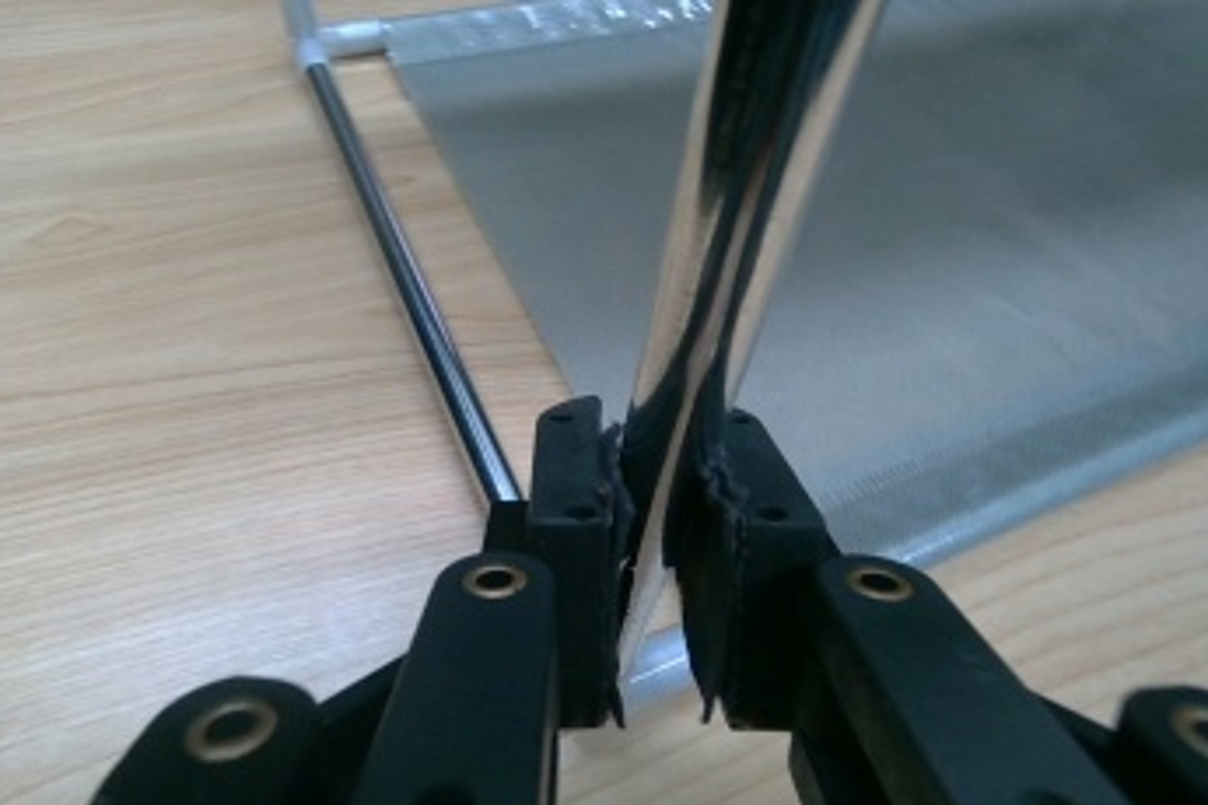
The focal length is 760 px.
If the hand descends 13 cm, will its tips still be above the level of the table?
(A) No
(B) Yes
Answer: (A)
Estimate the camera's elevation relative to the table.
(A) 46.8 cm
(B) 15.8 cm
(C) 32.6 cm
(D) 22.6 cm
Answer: (B)
